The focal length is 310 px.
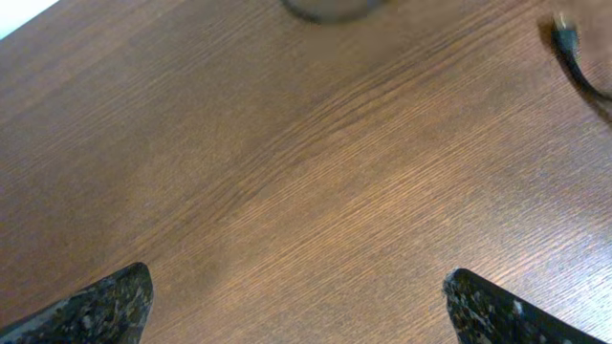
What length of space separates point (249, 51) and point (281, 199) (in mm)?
174

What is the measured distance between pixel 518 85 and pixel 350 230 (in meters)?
0.19

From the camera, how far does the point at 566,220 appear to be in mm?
232

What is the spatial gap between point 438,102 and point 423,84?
23mm

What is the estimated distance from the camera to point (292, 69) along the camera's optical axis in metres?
0.32

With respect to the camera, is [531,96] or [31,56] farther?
[31,56]

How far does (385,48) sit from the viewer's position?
30.6 cm

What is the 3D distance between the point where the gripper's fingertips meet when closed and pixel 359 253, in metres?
0.17

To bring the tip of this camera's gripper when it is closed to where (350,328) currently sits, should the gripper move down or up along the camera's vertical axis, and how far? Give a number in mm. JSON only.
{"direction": "down", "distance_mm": 89}

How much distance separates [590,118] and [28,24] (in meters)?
0.68

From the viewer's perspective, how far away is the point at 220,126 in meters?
0.32

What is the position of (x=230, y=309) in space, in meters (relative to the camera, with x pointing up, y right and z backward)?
(-0.118, -0.066, -0.267)

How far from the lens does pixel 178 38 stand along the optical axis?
371 mm

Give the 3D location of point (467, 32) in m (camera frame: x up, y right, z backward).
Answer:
(0.133, 0.152, -0.293)

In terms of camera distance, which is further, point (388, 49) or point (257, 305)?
point (388, 49)

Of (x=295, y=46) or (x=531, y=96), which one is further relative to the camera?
(x=295, y=46)

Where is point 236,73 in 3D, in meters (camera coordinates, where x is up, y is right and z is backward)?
(0.108, -0.076, -0.337)

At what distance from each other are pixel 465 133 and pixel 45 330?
0.29m

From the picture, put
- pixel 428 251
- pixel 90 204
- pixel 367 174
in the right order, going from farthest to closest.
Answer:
1. pixel 90 204
2. pixel 367 174
3. pixel 428 251

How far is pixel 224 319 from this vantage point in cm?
26.5

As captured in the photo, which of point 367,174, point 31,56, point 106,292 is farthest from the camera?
point 31,56

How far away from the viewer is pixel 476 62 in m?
0.28

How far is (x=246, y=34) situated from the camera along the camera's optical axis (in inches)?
13.77

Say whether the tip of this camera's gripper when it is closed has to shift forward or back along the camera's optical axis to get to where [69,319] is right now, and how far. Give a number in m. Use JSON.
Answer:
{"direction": "back", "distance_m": 0.034}

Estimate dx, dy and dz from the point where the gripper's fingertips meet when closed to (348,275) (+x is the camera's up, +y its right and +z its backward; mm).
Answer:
(-51, 35, -159)

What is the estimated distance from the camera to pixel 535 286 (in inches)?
8.84

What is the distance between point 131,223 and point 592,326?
390 mm
